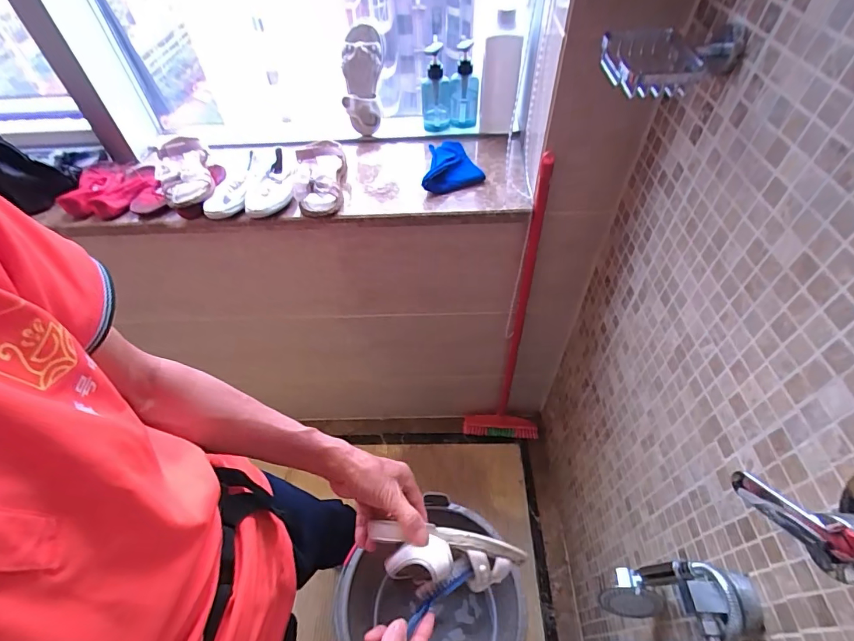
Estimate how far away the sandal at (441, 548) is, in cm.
49.8
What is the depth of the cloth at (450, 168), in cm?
83.0
